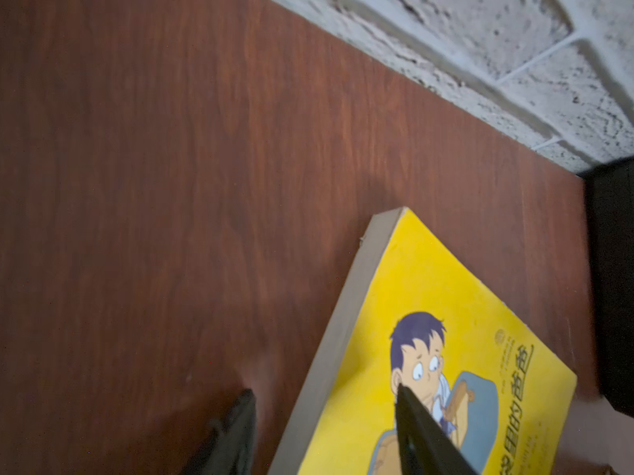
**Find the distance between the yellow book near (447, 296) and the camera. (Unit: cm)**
12.7

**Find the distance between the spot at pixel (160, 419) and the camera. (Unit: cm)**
8.3

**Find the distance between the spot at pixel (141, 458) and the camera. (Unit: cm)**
8.0

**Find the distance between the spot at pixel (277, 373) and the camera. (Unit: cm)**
10.3

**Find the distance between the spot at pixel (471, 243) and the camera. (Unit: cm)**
18.1

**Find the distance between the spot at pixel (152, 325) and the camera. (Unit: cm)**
8.4

